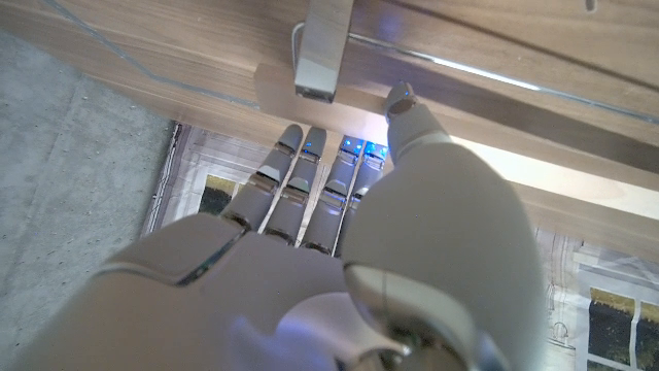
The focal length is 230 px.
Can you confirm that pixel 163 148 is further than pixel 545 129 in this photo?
Yes

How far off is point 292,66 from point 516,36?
5.77 inches

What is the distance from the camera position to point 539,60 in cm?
11.6

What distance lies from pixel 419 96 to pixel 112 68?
0.435 metres

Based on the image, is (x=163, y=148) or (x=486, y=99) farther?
(x=163, y=148)

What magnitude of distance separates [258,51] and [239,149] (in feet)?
1.392

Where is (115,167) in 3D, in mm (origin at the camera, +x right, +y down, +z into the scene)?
(-498, -55, 523)

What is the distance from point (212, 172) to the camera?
0.572m

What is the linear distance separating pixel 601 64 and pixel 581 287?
58.6cm

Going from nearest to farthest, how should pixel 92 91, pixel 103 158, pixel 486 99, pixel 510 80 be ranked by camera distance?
pixel 510 80, pixel 486 99, pixel 92 91, pixel 103 158

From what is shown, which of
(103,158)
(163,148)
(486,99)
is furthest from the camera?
(163,148)

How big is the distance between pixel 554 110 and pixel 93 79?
0.688 meters

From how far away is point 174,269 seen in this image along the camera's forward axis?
0.057 m

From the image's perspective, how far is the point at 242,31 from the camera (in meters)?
0.166

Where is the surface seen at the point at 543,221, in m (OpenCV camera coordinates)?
(0.392, 0.047, 0.428)

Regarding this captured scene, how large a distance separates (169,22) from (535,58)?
0.251 m

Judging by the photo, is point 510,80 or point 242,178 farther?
point 242,178

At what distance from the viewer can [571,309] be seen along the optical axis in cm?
47.0

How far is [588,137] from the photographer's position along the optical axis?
0.161 meters

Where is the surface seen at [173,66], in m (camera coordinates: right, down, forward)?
(-0.184, -0.135, 0.263)

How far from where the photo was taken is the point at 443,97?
167 millimetres

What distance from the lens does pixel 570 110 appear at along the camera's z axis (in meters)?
0.143

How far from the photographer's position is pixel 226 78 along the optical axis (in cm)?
25.2
